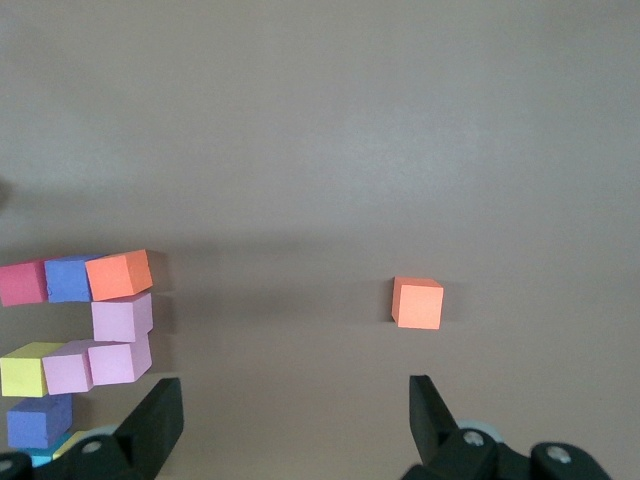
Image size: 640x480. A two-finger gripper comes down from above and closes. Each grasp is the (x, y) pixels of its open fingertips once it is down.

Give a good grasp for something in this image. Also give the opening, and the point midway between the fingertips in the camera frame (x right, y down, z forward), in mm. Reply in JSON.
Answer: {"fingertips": [[385, 295], [444, 304]], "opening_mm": 89, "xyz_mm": [138, 87, 575]}

